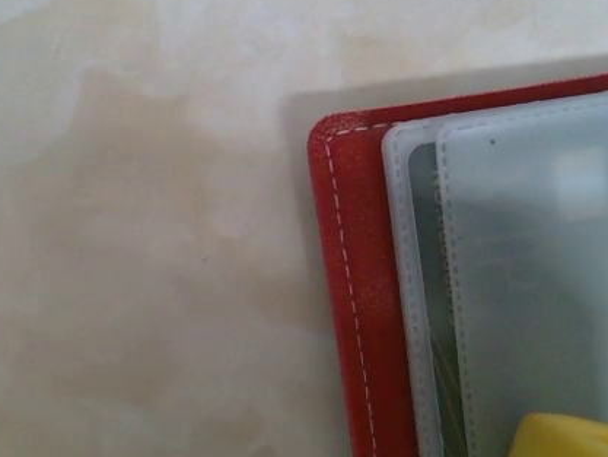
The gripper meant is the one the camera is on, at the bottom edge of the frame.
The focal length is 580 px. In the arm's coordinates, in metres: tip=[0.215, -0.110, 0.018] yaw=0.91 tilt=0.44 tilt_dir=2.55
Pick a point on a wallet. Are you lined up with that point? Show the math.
Wallet: pixel (513, 256)
Going straight down, the gripper lands at: (233, 414)
Error right in the image ≈ 0.044 m
Error up in the image ≈ 0.029 m
Image right, in the arm's axes = (cos(yaw), sin(yaw)) = (cos(0.91), sin(0.91)) = (0.614, 0.790)
Image up, in the arm's axes = (-sin(yaw), cos(yaw)) = (-0.790, 0.614)
Move = error right · image right + error up · image up = 0.044 · (0.614, 0.790) + 0.029 · (-0.790, 0.614) = (0.004, 0.053) m
Goal = tip + move = (0.215, -0.110) + (0.004, 0.053) = (0.219, -0.057) m
Length of the move = √(0.004² + 0.053²) = 0.053 m
Lined up (within 0.02 m)? 0.053 ≥ 0.02, so no
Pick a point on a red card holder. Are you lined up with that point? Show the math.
Red card holder: pixel (344, 142)
Going straight down, the gripper lands at: (233, 414)
Error right in the image ≈ 0.019 m
Error up in the image ≈ 0.049 m
Image right, in the arm's axes = (cos(yaw), sin(yaw)) = (cos(0.91), sin(0.91)) = (0.614, 0.790)
Image up, in the arm's axes = (-sin(yaw), cos(yaw)) = (-0.790, 0.614)
Move = error right · image right + error up · image up = 0.019 · (0.614, 0.790) + 0.049 · (-0.790, 0.614) = (-0.027, 0.045) m
Goal = tip + move = (0.215, -0.110) + (-0.027, 0.045) = (0.188, -0.065) m
Length of the move = √((-0.027)² + 0.045²) = 0.052 m
Lined up (within 0.02 m)? 0.052 ≥ 0.02, so no
